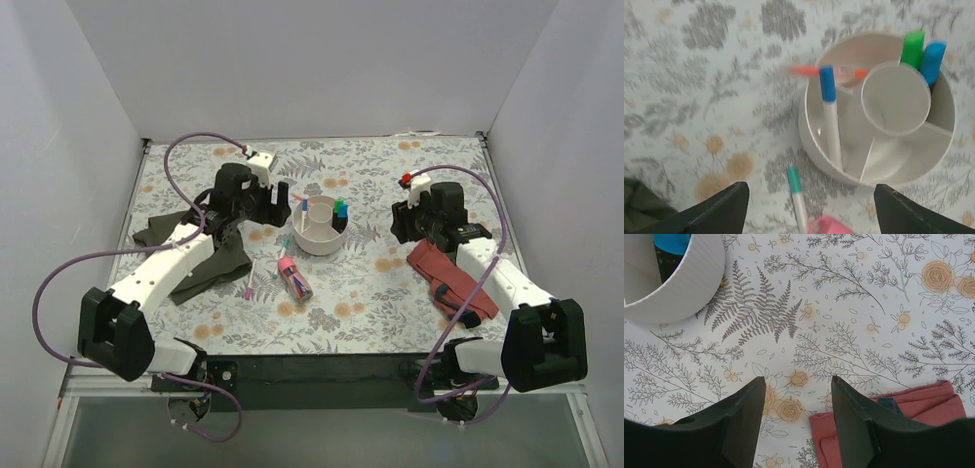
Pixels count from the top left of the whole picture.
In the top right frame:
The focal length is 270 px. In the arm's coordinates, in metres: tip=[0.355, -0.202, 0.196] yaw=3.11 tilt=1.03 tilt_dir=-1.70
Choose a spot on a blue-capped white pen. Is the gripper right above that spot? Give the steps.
Blue-capped white pen: at (831, 116)
Spot straight below the gripper: (785, 192)
Error right in the image ~ 0.034 m
Error up in the image ~ 0.069 m
Image right, in the arm's axes = (cos(yaw), sin(yaw)) = (cos(3.11), sin(3.11)) = (-1.000, 0.032)
Image up, in the arm's axes = (-sin(yaw), cos(yaw)) = (-0.032, -1.000)
Move = error right * image right + error up * image up = 0.034 * (-1.000, 0.032) + 0.069 * (-0.032, -1.000) = (-0.036, -0.068) m
Target = tip + move = (0.355, -0.202) + (-0.036, -0.068) = (0.319, -0.270) m
Length of the move = sqrt((-0.036)**2 + (-0.068)**2) = 0.077 m
Lined up (within 0.02 m)? 0.077 >= 0.02, so no
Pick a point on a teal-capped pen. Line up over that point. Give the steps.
Teal-capped pen: at (801, 219)
Spot straight below the gripper: (785, 192)
Error right in the image ~ 0.019 m
Error up in the image ~ -0.030 m
Image right, in the arm's axes = (cos(yaw), sin(yaw)) = (cos(3.11), sin(3.11)) = (-1.000, 0.032)
Image up, in the arm's axes = (-sin(yaw), cos(yaw)) = (-0.032, -1.000)
Move = error right * image right + error up * image up = 0.019 * (-1.000, 0.032) + (-0.030) * (-0.032, -1.000) = (-0.018, 0.031) m
Target = tip + move = (0.355, -0.202) + (-0.018, 0.031) = (0.337, -0.171) m
Length of the move = sqrt((-0.018)**2 + 0.031**2) = 0.036 m
Lined up to begin with (within 0.02 m)? 0.036 >= 0.02, so no
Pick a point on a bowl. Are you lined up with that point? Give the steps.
Bowl: at (901, 164)
Spot straight below the gripper: (785, 192)
Error right in the image ~ 0.120 m
Error up in the image ~ 0.031 m
Image right, in the arm's axes = (cos(yaw), sin(yaw)) = (cos(3.11), sin(3.11)) = (-1.000, 0.032)
Image up, in the arm's axes = (-sin(yaw), cos(yaw)) = (-0.032, -1.000)
Move = error right * image right + error up * image up = 0.120 * (-1.000, 0.032) + 0.031 * (-0.032, -1.000) = (-0.121, -0.027) m
Target = tip + move = (0.355, -0.202) + (-0.121, -0.027) = (0.234, -0.229) m
Length of the move = sqrt((-0.121)**2 + (-0.027)**2) = 0.124 m
Lined up (within 0.02 m)? 0.124 >= 0.02, so no
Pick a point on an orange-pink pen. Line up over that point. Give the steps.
Orange-pink pen: at (805, 70)
Spot straight below the gripper: (785, 192)
Error right in the image ~ 0.008 m
Error up in the image ~ 0.106 m
Image right, in the arm's axes = (cos(yaw), sin(yaw)) = (cos(3.11), sin(3.11)) = (-1.000, 0.032)
Image up, in the arm's axes = (-sin(yaw), cos(yaw)) = (-0.032, -1.000)
Move = error right * image right + error up * image up = 0.008 * (-1.000, 0.032) + 0.106 * (-0.032, -1.000) = (-0.011, -0.106) m
Target = tip + move = (0.355, -0.202) + (-0.011, -0.106) = (0.344, -0.308) m
Length of the move = sqrt((-0.011)**2 + (-0.106)**2) = 0.107 m
Lined up to begin with (within 0.02 m)? 0.107 >= 0.02, so no
